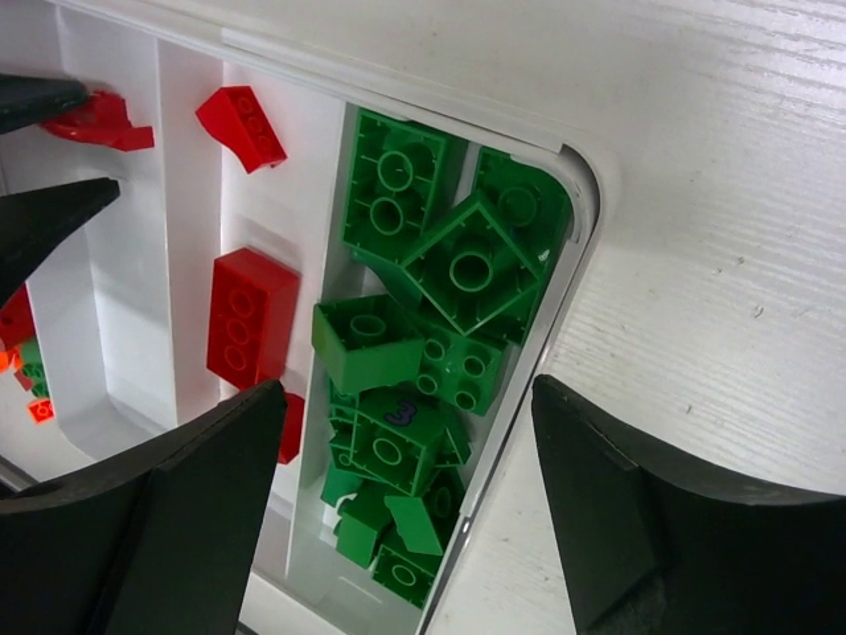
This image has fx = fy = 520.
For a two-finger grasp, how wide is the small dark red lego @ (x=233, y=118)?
21 millimetres

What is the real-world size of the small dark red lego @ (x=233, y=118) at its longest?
31 millimetres

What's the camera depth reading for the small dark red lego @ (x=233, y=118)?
199 millimetres

